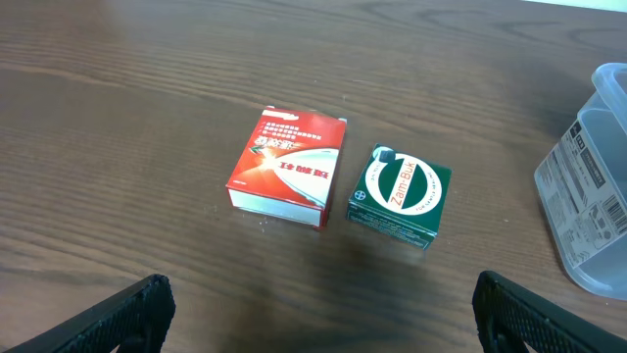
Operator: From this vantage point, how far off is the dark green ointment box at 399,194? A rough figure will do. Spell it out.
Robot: Two hundred twenty-six millimetres
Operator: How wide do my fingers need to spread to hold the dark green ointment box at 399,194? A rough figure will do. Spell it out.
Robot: Sixty-one millimetres
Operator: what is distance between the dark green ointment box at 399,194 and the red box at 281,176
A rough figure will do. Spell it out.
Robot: Eighty-four millimetres
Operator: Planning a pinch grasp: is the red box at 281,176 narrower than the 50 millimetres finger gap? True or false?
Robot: False
